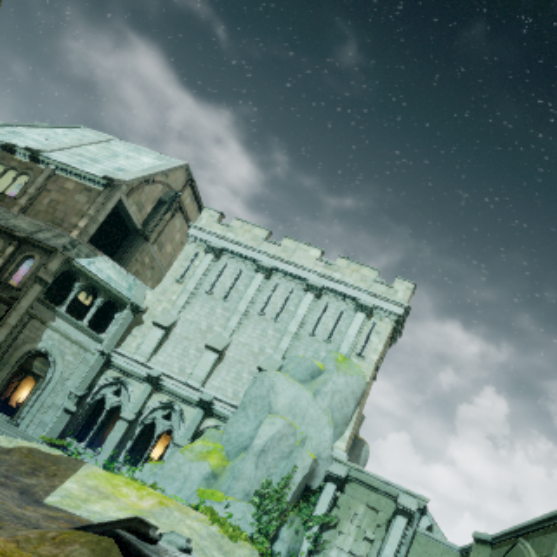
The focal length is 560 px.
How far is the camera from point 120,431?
27.7m

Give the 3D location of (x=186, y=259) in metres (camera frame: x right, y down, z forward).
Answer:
(-5.48, -1.00, 33.78)

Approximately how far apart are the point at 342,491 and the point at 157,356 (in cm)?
1224

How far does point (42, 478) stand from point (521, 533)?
1553 centimetres

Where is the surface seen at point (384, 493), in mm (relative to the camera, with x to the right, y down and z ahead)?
(4978, 10161, 25129)

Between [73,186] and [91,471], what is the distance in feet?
62.7

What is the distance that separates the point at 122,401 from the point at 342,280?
1375cm

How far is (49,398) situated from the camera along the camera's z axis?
94.0 ft

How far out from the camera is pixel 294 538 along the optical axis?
2364cm

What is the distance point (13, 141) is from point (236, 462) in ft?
83.8

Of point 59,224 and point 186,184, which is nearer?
point 59,224

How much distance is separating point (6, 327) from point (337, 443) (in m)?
17.3

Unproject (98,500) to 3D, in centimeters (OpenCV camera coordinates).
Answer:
(-596, 740, 1802)

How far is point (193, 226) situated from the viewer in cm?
3457

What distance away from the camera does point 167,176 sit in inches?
1497

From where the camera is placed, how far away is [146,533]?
1108 centimetres

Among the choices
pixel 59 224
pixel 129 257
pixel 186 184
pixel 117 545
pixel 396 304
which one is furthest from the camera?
pixel 186 184

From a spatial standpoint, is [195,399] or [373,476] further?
[195,399]

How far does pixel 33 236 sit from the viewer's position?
30.7 meters

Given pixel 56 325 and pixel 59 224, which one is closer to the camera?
pixel 56 325

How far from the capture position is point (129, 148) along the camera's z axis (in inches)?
1575

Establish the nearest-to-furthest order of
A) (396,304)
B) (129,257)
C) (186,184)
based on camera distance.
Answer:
(396,304), (129,257), (186,184)

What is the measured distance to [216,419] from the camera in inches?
1107
